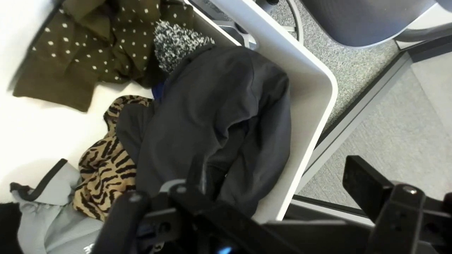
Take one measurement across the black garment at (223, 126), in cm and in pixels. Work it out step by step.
Physical size ≈ 18.8 cm
Opposite edges: (124, 106), (290, 140)
Size in pixels = sqrt((290 - 124)^2 + (140 - 106)^2) = 169 px
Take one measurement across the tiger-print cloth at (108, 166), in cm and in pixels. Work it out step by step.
Physical size ≈ 14.8 cm
Opposite edges: (98, 219), (123, 96)
Size in pixels = sqrt((123 - 98)^2 + (219 - 96)^2) = 126 px
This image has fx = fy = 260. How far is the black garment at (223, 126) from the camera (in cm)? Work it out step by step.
Distance = focal length * physical size / size in pixels = 260 * 18.8 / 169 = 28.9 cm
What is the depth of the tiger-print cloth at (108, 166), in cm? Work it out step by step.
Distance = focal length * physical size / size in pixels = 260 * 14.8 / 126 = 30.5 cm
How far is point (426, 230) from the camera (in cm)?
11.3
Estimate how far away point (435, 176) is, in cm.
169.4
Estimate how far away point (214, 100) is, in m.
0.264
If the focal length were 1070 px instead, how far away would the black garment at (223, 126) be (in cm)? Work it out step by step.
Distance = focal length * physical size / size in pixels = 1070 * 18.8 / 169 = 119.0 cm
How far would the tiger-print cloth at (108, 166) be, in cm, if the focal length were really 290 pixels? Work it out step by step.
Distance = focal length * physical size / size in pixels = 290 * 14.8 / 126 = 34.1 cm
